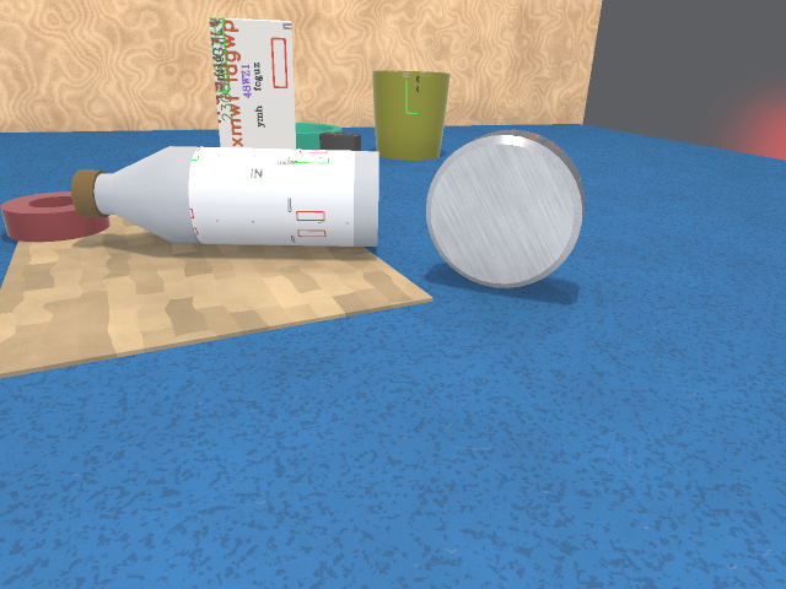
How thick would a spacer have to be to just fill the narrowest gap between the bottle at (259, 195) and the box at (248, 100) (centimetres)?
About 9.4 cm.

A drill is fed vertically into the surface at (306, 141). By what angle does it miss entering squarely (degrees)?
About 90 degrees.

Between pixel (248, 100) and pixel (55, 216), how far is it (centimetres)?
About 17.9 cm.

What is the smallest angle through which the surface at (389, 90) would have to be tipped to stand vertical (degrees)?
About 3 degrees.

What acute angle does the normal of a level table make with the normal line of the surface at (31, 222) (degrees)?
About 90 degrees.

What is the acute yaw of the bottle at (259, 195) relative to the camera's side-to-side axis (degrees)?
About 2 degrees.

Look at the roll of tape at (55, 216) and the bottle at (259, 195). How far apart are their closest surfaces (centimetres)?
About 0.4 cm.

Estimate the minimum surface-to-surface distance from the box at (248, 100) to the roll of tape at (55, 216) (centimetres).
About 10.4 cm.

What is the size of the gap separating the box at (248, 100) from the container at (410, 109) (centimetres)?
About 19.8 cm.

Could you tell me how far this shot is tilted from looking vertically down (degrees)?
About 67 degrees.

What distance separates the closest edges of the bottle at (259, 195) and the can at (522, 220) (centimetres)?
About 3.3 cm.

